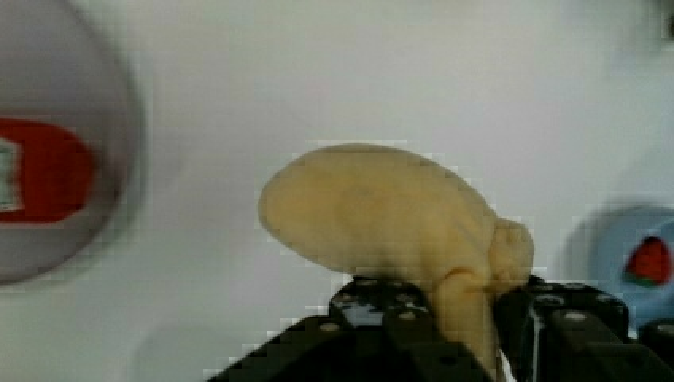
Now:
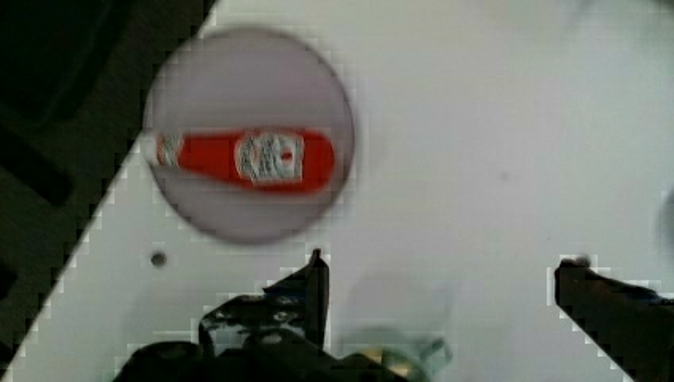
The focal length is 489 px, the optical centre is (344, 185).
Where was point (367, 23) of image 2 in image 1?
out of view
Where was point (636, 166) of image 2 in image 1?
out of view
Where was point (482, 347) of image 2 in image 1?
out of view
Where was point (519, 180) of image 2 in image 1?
out of view
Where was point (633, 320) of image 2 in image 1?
on the gripper
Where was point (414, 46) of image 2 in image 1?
out of view
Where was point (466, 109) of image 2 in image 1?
out of view
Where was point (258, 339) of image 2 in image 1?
on the gripper
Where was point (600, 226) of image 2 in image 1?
out of view
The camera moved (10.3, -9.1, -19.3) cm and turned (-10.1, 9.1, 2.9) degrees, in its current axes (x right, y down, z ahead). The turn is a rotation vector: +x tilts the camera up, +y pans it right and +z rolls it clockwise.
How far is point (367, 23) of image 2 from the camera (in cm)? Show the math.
Match in image 1: out of view, so can't triangulate
Depth ~ 52.8 cm
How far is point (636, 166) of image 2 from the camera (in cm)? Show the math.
Match in image 1: out of view, so can't triangulate
Depth ~ 53.5 cm
